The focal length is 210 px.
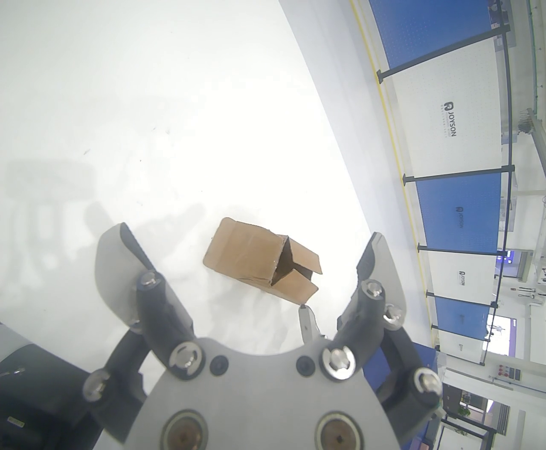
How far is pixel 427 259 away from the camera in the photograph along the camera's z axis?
3.65m

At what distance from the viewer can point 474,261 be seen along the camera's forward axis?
3083mm

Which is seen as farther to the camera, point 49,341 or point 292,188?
point 292,188

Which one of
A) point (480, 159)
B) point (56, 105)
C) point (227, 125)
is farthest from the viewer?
point (480, 159)

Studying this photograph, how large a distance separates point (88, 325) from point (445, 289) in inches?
206.45

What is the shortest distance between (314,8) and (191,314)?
2.33m

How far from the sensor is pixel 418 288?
3.88 meters

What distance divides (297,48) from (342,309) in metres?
0.63

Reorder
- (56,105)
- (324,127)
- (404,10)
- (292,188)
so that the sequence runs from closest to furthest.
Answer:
(56,105)
(292,188)
(324,127)
(404,10)

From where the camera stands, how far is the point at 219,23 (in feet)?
0.94

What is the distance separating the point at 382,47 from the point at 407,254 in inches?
116.97

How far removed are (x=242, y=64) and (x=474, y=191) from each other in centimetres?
358.9

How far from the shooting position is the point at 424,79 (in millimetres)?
2168

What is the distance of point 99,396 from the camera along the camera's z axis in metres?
0.06

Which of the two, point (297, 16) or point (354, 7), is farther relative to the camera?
point (354, 7)

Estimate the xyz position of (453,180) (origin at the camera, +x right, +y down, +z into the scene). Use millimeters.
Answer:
(2550, -601, 2631)

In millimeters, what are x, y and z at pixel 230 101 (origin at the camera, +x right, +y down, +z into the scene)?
(-52, -187, 305)

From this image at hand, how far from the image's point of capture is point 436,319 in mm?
4292

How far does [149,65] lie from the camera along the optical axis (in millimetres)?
228

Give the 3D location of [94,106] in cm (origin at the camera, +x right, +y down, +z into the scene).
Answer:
(-17.4, -12.1, 19.6)

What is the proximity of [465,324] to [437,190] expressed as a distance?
3146 millimetres

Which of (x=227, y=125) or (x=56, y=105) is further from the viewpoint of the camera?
(x=227, y=125)

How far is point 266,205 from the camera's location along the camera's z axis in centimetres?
36.0
